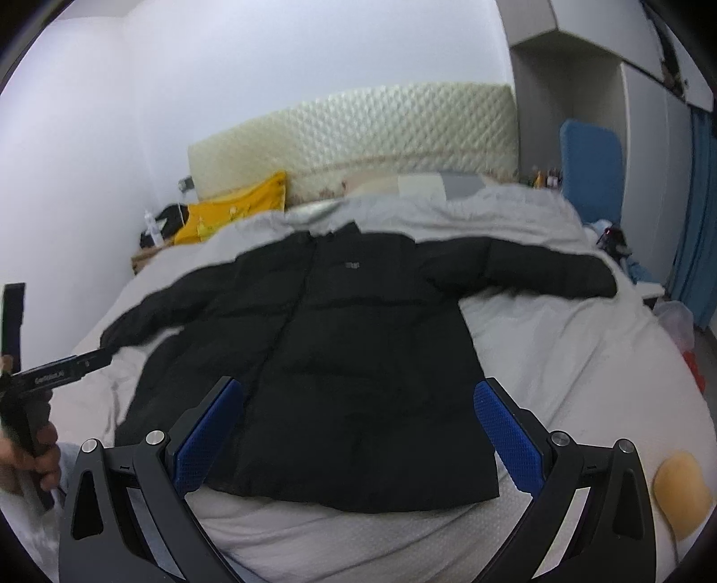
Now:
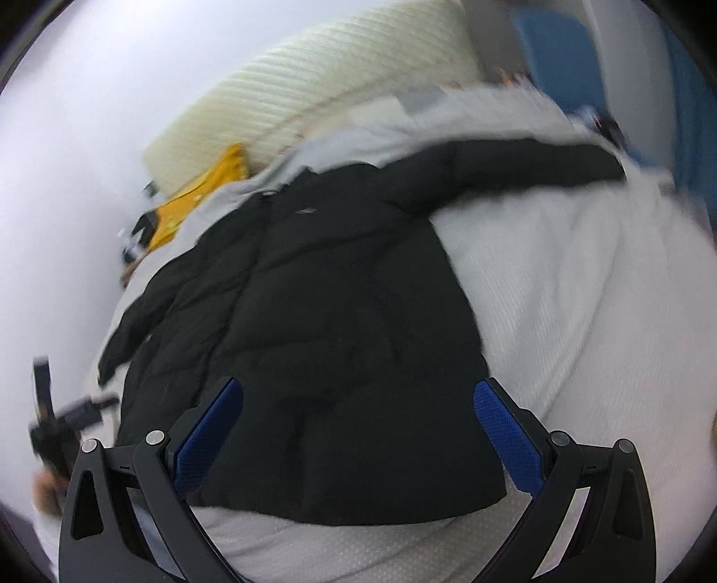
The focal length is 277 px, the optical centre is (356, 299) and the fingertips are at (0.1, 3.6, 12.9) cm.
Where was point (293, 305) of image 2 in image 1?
[345, 345]
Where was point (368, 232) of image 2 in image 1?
[409, 300]
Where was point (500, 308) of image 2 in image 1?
[503, 380]
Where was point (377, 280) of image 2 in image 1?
[416, 341]
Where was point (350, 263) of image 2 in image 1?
[393, 322]
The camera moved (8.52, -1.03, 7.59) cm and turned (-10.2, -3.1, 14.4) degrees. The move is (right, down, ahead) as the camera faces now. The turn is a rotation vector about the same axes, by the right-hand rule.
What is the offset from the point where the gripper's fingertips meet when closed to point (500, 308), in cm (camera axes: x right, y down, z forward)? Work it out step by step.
In image 1: (503, 380)
Lens distortion: too large to triangulate
Depth ≈ 24.8 cm
Right of the camera ≈ 14.3 cm
Down from the camera ≈ 0.8 cm
Offset = (right, down, depth) - fingertips = (14.3, 0.8, 24.8) - (0.1, 3.6, 12.9) = (14.2, -2.8, 11.9) cm
Would closing now pinch that exact spot? no
